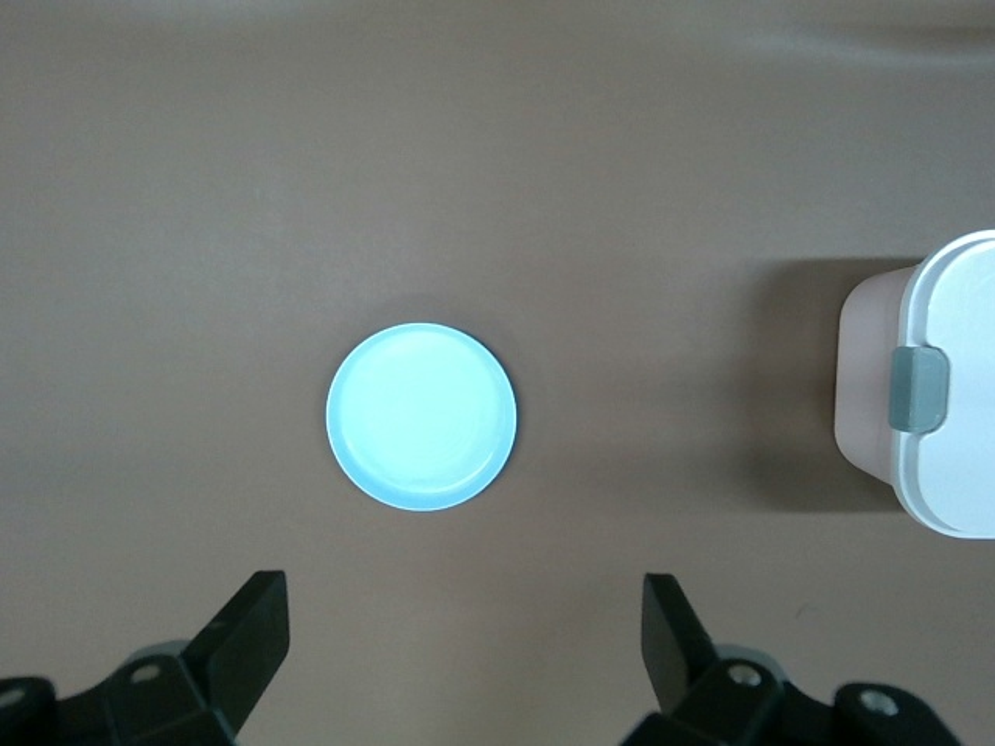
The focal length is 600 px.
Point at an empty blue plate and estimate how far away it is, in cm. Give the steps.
Pixel: (423, 415)
Opposite edges: (325, 417), (516, 417)
Apparent span = 516 - 325 = 191 px
Actual span: about 18.7 cm
Depth = focal length * actual span / apparent span = 600 * 18.7 / 191 = 58.7 cm
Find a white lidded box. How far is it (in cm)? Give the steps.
Pixel: (933, 404)
Opposite edges: (914, 268), (914, 516)
Apparent span = 516 - 268 = 248 px
Actual span: about 19.5 cm
Depth = focal length * actual span / apparent span = 600 * 19.5 / 248 = 47.2 cm
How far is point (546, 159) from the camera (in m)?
0.581
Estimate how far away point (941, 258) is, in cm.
44.8
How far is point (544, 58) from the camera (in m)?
0.572
